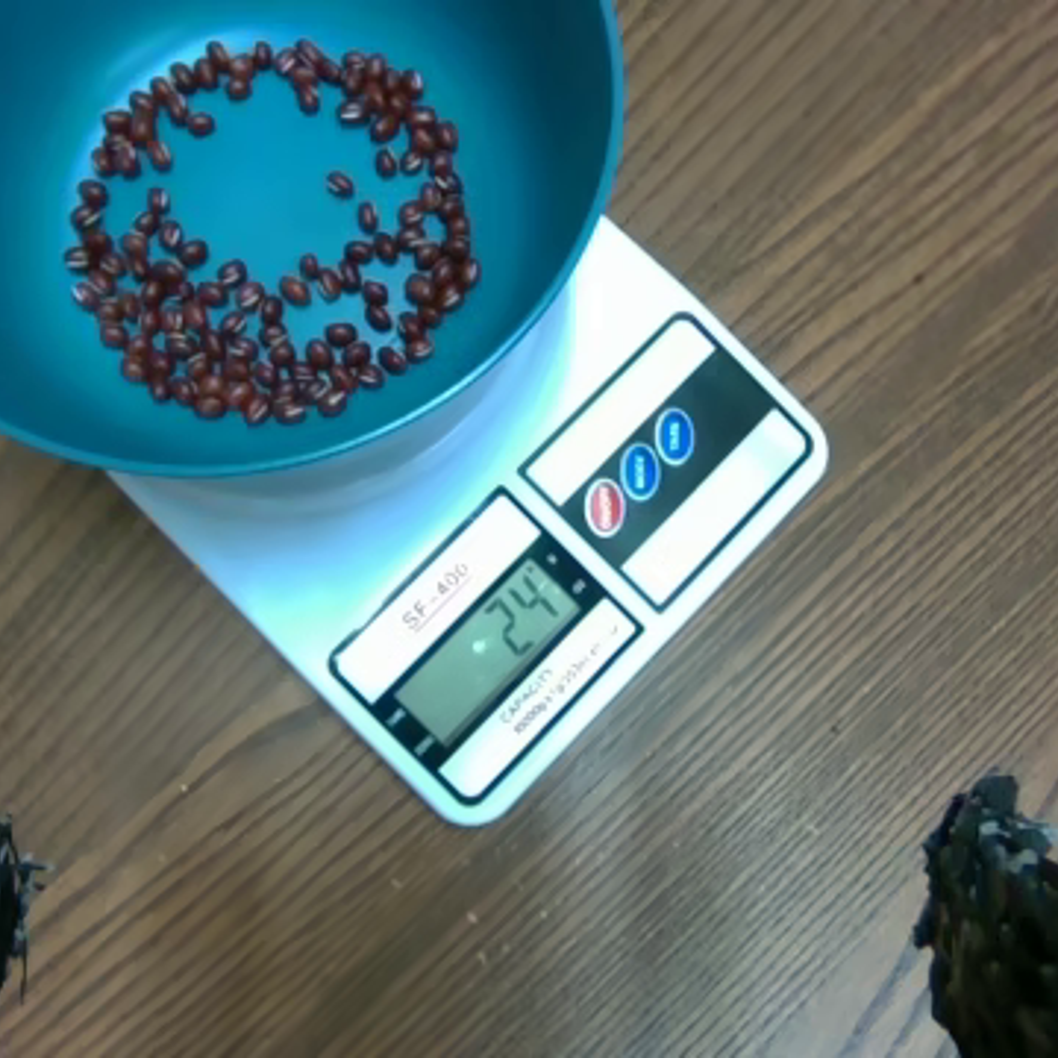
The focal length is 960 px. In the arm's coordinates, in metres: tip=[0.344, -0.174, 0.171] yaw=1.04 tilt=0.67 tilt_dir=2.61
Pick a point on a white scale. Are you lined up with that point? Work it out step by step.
White scale: pixel (536, 527)
Going straight down, the gripper lands at: (479, 786)
Error right in the picture: about 0.014 m
Error up in the picture: about 0.069 m
Picture right, in the arm's axes = (cos(yaw), sin(yaw)) = (cos(1.04), sin(1.04)) = (0.506, 0.862)
Picture up, in the arm's axes = (-sin(yaw), cos(yaw)) = (-0.862, 0.506)
Move = error right * picture right + error up * picture up = 0.014 * (0.506, 0.862) + 0.069 * (-0.862, 0.506) = (-0.052, 0.047) m
Goal = tip + move = (0.344, -0.174) + (-0.052, 0.047) = (0.292, -0.127) m
Length of the move = sqrt((-0.052)^2 + 0.047^2) = 0.070 m
Lined up (within 0.02 m)? 0.070 >= 0.02, so no
